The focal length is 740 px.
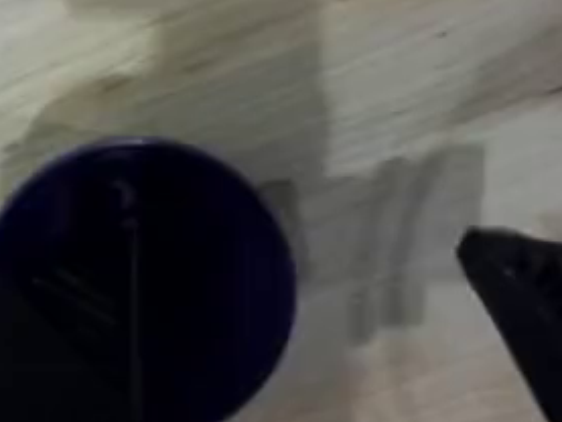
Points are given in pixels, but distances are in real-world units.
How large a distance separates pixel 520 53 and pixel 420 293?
97 mm

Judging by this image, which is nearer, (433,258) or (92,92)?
(92,92)

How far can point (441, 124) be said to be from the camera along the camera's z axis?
29.2cm

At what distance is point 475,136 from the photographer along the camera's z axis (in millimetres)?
297

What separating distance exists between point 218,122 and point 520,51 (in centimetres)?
11.5

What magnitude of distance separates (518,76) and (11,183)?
192 millimetres

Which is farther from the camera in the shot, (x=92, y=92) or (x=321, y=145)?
(x=321, y=145)

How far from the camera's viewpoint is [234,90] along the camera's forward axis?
0.271 meters

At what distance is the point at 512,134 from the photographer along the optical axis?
0.300 m

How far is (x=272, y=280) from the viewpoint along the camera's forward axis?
7.94 inches

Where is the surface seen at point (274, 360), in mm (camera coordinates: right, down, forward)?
(-2, 37, 187)

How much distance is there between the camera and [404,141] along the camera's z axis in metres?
0.290

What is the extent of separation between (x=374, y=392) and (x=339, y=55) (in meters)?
0.132

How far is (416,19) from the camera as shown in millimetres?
282

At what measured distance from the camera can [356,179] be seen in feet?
0.946

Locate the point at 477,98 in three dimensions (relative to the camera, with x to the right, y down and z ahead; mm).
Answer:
(71, -42, 294)

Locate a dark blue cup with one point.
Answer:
(143, 285)

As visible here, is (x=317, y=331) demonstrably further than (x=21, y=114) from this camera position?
Yes
